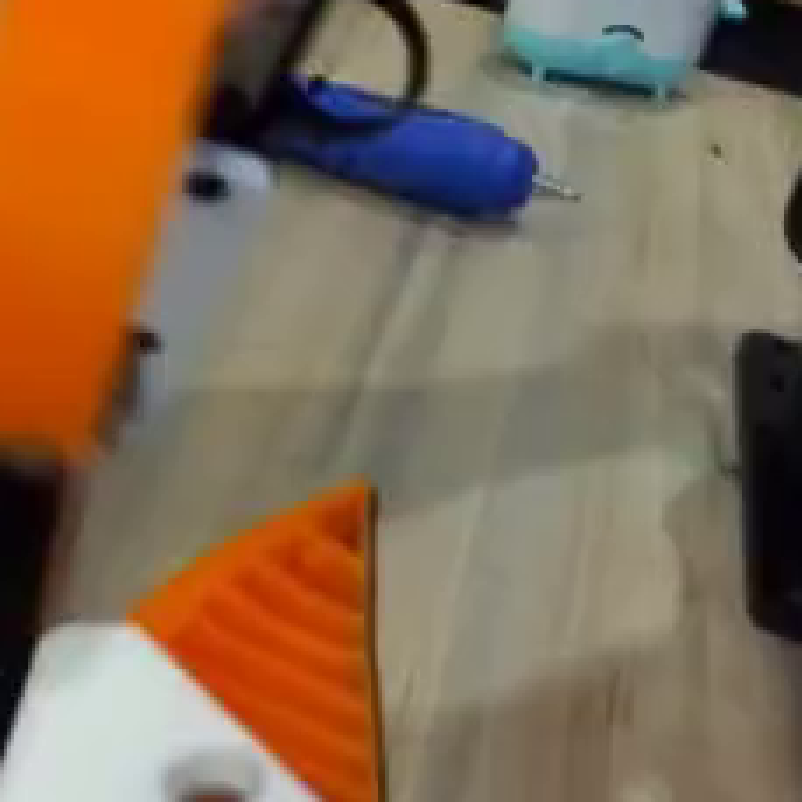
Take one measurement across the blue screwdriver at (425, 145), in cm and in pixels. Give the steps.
True size: about 4.5 cm
Edges: (410, 201), (435, 110)
Size in pixels = sqrt((435 - 410)^2 + (201 - 110)^2) = 94 px
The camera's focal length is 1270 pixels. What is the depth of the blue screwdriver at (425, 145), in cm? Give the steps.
Distance from the camera = focal length * true size / size in pixels = 1270 * 4.5 / 94 = 60.8 cm
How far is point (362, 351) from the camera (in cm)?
51.9
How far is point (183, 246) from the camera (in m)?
0.22
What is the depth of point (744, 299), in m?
0.63
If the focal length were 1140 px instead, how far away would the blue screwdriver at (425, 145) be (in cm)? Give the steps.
Distance from the camera = focal length * true size / size in pixels = 1140 * 4.5 / 94 = 54.6 cm
